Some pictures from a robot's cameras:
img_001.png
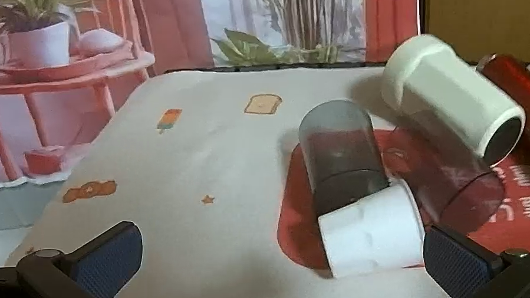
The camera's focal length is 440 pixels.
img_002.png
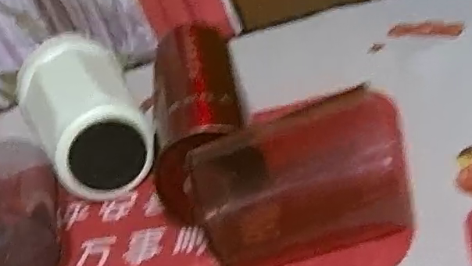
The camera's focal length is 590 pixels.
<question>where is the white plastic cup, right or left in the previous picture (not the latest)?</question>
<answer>Right.</answer>
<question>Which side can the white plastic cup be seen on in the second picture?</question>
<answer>Left.</answer>
